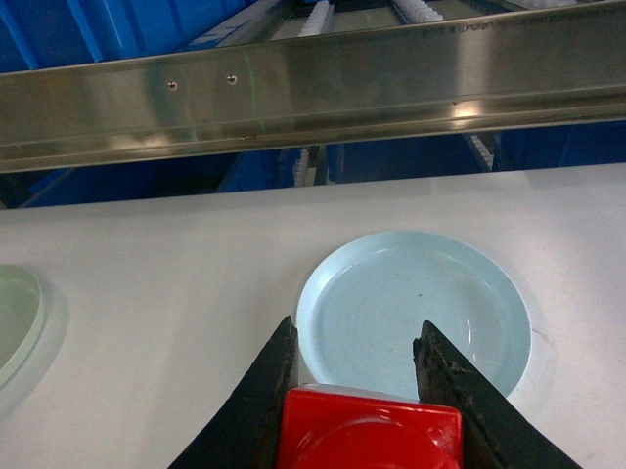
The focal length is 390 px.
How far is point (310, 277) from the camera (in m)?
0.36
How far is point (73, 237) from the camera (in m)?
0.47
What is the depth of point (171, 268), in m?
0.41
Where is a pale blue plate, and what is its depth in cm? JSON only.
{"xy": [368, 298], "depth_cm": 35.1}
